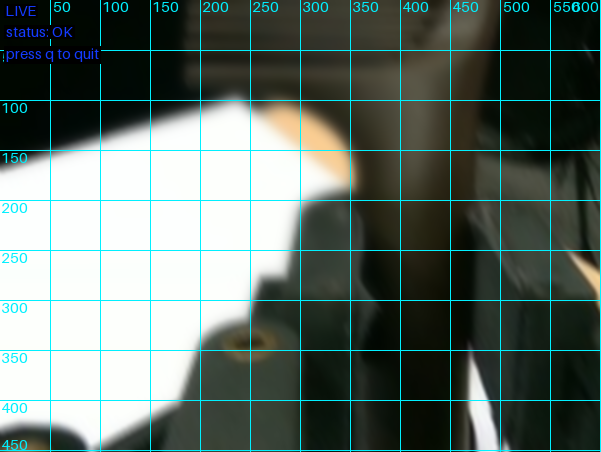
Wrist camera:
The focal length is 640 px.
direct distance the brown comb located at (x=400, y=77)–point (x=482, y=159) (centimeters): 161.6
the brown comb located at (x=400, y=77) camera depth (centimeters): 7.6
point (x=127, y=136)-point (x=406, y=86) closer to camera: point (x=406, y=86)
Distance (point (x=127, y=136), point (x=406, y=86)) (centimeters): 47.0
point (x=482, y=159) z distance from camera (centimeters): 161.7
